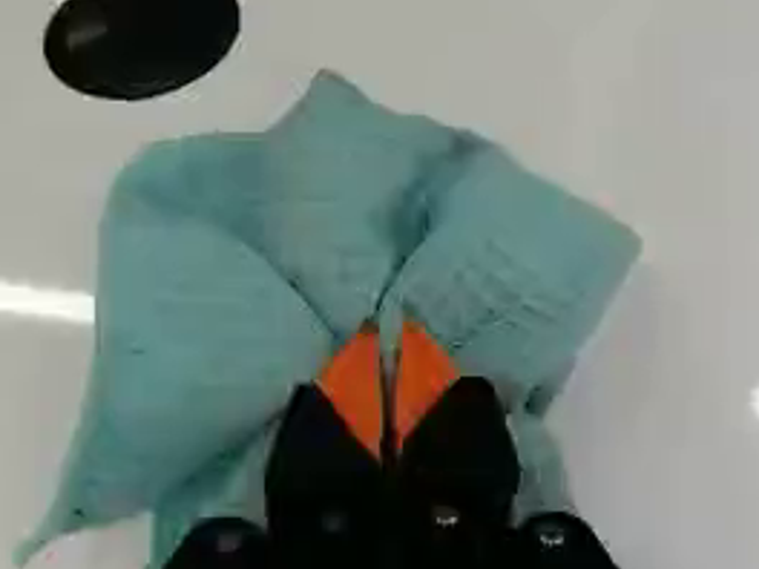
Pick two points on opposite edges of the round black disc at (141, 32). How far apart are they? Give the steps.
True size ≈ 8.8 cm
Edges: (47, 64), (238, 0)
Size in pixels = √((238 - 47)² + (64 - 0)²) = 201 px
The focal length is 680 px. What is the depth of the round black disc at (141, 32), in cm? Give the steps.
Depth = focal length · true size / size in pixels = 680 · 8.8 / 201 = 29.8 cm
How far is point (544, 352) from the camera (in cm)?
19.7
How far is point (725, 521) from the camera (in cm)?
19.6
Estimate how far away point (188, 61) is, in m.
0.297
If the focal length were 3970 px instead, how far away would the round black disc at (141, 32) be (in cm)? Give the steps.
Depth = focal length · true size / size in pixels = 3970 · 8.8 / 201 = 173.8 cm
